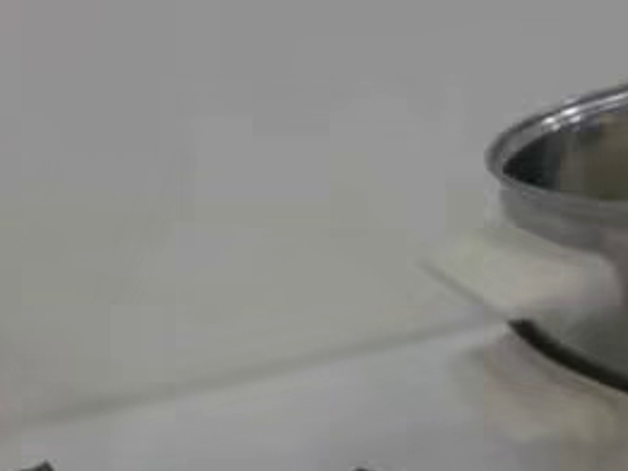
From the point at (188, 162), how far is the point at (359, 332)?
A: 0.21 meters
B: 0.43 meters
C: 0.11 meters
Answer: A
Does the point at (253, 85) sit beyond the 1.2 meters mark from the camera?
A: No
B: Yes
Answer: A
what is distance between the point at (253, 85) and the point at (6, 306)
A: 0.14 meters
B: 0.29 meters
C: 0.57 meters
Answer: B
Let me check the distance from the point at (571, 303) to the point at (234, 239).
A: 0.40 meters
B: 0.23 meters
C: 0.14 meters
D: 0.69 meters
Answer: A
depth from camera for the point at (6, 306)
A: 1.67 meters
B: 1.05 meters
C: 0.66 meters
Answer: C
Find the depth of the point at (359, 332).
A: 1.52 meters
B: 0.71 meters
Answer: B
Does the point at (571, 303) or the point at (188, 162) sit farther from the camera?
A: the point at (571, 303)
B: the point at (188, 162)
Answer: B
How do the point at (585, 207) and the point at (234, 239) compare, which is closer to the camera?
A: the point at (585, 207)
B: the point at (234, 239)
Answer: A
